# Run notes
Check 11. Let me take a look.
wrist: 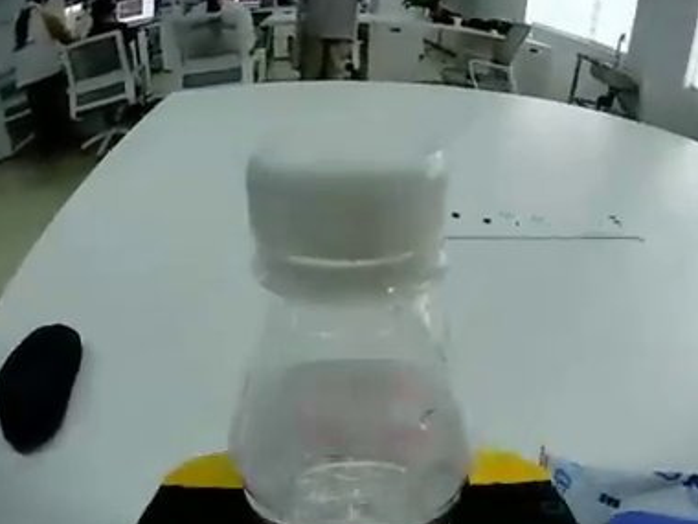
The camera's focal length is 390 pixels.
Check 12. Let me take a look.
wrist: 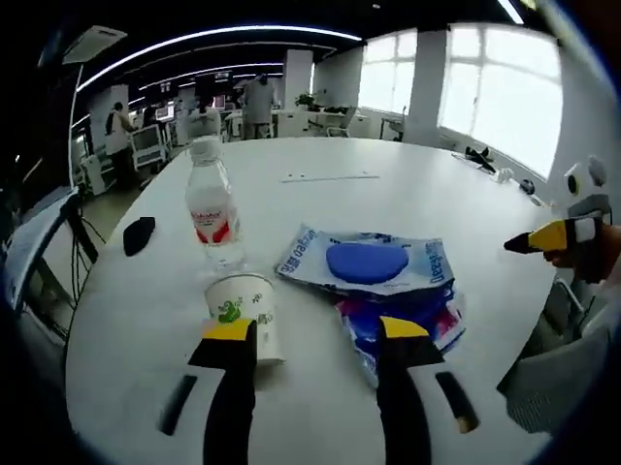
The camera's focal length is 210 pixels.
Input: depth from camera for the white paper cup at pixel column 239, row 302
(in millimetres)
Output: ~158 mm.
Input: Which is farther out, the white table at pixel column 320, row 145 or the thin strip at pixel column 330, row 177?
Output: The white table.
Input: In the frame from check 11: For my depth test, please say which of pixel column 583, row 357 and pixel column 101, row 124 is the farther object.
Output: Pixel column 101, row 124.
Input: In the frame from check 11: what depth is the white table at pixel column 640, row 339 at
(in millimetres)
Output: ~261 mm.
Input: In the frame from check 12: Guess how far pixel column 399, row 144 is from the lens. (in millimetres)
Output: ~1087 mm.
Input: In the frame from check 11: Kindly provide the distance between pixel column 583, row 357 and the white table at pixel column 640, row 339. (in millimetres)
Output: ~76 mm.
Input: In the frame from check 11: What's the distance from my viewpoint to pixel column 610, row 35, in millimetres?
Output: ~2372 mm.
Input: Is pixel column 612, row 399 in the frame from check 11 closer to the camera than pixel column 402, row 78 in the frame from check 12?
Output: Yes.
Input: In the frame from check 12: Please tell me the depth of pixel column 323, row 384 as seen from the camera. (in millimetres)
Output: ~154 mm.
